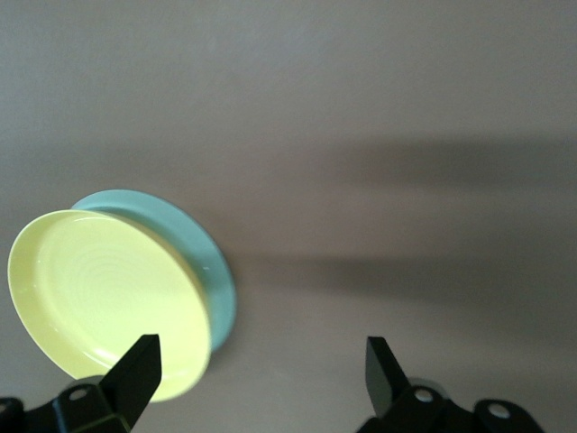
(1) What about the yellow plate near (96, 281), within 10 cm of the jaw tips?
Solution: No.
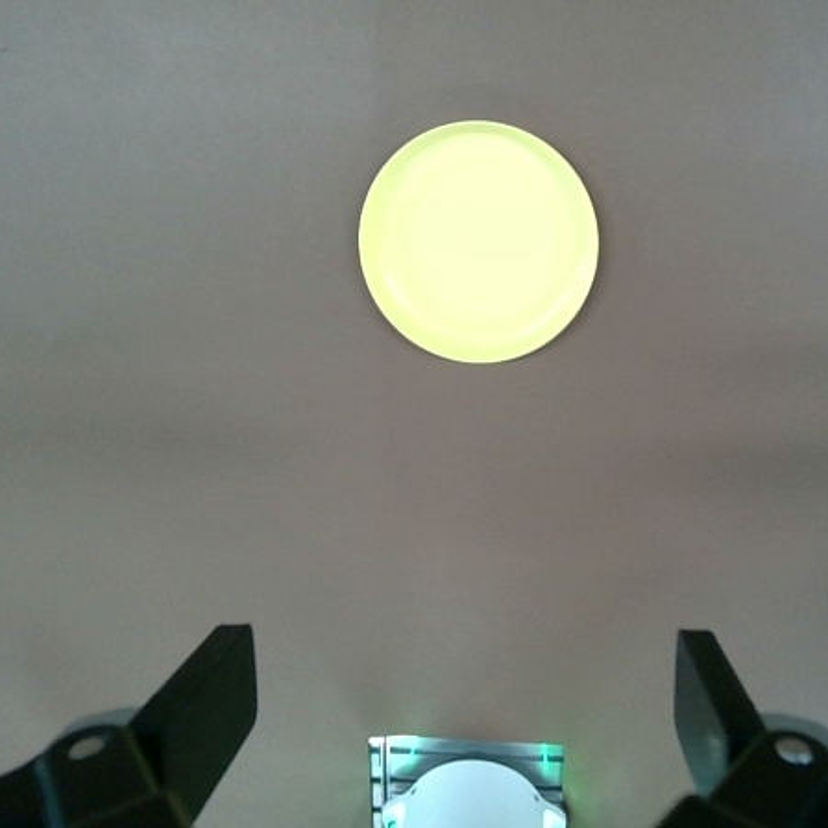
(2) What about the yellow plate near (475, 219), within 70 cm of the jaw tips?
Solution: Yes.
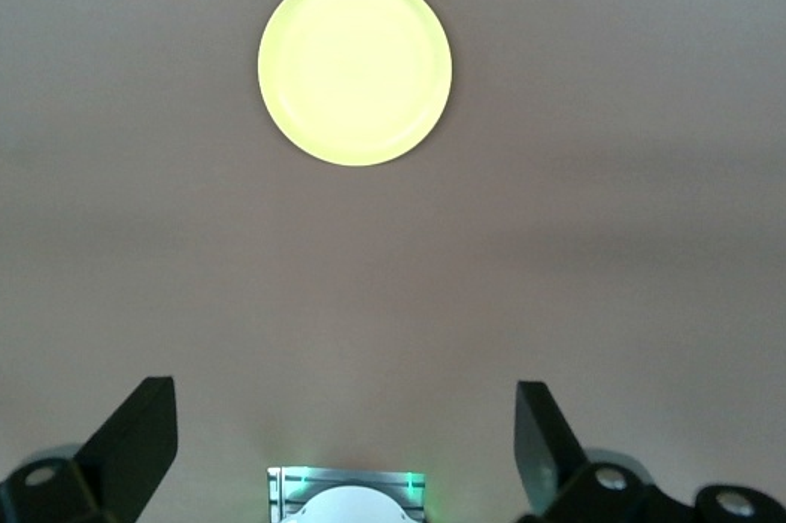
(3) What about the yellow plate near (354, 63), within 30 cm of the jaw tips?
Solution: No.
